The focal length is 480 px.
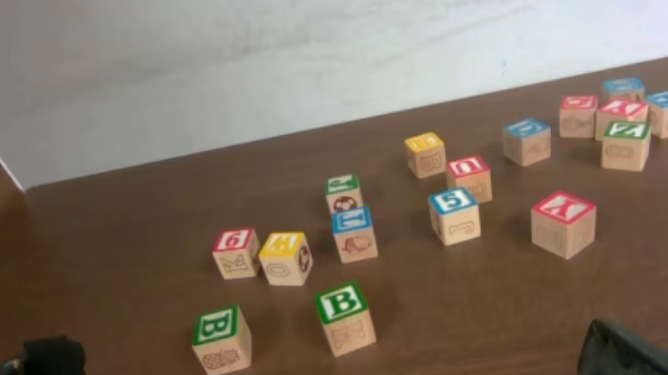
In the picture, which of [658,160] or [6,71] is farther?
[6,71]

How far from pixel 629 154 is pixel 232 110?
449 millimetres

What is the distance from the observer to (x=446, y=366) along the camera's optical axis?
0.282 meters

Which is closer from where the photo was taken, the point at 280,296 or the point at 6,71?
the point at 280,296

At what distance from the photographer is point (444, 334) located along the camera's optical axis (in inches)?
11.91

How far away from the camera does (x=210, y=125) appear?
63.9 centimetres

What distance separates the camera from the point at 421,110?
1.990 feet

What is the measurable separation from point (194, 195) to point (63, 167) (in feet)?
0.886

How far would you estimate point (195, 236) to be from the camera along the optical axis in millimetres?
470

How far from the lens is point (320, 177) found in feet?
1.698

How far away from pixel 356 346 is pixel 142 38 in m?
0.472

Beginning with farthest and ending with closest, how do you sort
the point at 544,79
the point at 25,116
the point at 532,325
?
the point at 25,116
the point at 544,79
the point at 532,325

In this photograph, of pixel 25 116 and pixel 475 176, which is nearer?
pixel 475 176

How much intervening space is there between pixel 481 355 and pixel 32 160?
671mm

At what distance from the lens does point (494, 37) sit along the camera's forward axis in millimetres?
568

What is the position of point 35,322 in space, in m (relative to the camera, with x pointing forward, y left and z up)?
(0.408, 0.264, -0.120)

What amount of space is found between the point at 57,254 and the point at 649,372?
0.557 metres

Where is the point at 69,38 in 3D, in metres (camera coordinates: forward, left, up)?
(0.586, 0.334, 0.188)

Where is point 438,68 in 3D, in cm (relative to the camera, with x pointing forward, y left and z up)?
(58.9, -12.8, 14.6)

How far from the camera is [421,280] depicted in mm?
348

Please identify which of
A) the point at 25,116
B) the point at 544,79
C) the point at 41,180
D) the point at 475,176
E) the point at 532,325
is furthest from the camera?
the point at 41,180

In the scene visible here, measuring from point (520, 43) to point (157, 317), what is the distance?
495 millimetres

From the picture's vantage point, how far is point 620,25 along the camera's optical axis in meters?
0.556
